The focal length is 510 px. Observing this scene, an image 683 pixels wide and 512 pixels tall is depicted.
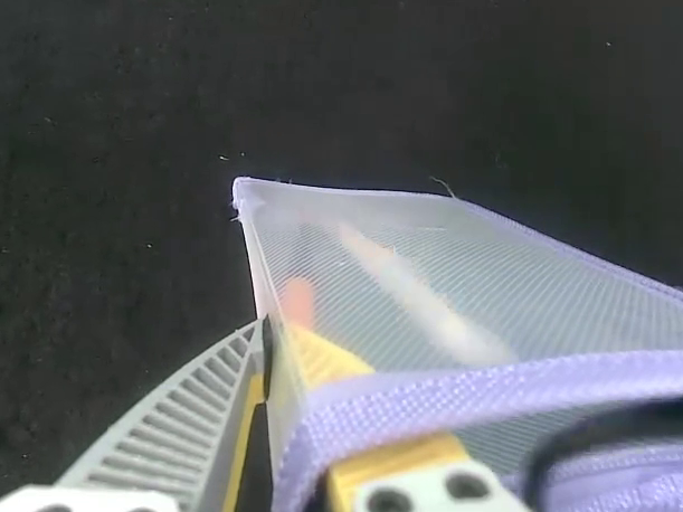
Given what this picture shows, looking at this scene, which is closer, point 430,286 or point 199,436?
point 199,436

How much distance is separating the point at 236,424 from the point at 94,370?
0.20m

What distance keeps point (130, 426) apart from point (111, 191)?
0.20 metres

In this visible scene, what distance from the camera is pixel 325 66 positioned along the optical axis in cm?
28.3

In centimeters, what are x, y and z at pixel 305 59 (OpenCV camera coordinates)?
(-2.0, -10.8, 28.0)

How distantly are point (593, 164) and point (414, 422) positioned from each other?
0.915ft

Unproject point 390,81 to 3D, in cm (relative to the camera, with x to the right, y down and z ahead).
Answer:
(2.8, -10.0, 29.0)

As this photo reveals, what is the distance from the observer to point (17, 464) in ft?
0.87

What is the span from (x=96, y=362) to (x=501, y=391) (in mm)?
235

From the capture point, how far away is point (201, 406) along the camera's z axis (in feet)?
0.34

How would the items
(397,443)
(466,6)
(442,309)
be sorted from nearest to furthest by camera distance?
1. (397,443)
2. (442,309)
3. (466,6)

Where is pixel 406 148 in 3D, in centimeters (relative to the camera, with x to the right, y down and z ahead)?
(3.7, -6.2, 29.4)

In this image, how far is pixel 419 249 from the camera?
24.8 centimetres

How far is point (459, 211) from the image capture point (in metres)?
0.29

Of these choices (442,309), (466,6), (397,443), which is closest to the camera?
(397,443)

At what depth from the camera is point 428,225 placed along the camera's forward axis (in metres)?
0.26

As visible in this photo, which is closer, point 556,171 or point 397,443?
point 397,443

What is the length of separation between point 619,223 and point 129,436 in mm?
319

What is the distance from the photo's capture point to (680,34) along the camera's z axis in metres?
0.33

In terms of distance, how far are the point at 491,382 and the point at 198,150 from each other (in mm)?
218

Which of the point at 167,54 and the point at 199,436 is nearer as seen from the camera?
the point at 199,436

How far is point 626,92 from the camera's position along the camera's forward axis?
1.048ft

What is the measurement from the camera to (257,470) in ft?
0.94
